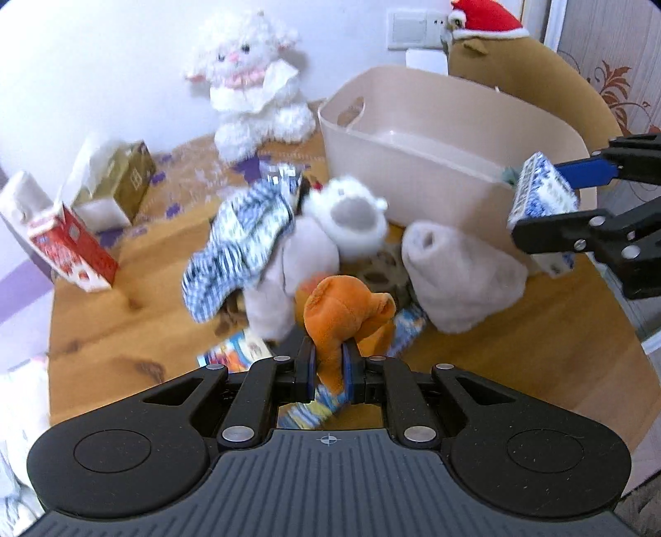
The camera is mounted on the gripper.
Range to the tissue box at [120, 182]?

14.0 in or so.

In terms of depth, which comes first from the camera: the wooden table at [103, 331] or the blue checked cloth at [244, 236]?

The blue checked cloth is in front.

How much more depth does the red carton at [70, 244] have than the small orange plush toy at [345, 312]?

Close to 4.6 in.

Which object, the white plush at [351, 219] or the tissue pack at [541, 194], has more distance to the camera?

The white plush, it's more distant.

